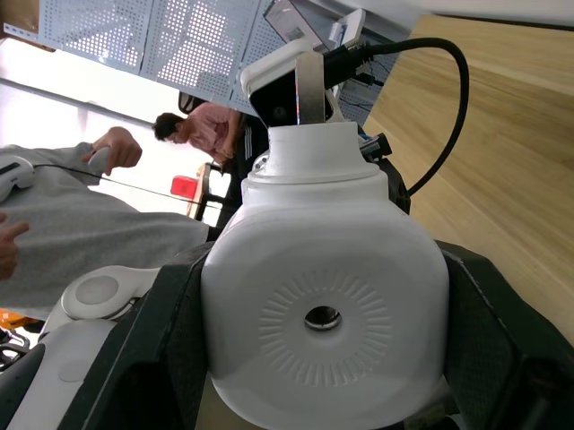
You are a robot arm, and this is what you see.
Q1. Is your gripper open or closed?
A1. I can't tell whether it's open or closed, because no fingers or jaws can be made out clearly in this view.

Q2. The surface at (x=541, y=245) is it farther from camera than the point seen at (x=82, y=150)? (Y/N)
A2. N.

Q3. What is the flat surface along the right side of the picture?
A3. A wooden tabletop

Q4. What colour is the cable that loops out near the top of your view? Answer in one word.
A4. Black

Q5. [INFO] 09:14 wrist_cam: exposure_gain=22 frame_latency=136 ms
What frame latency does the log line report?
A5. The log line reports a frame latency of 136 ms.

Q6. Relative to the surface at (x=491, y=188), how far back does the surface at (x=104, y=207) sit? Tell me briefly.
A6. Around 45.3 cm, I think.

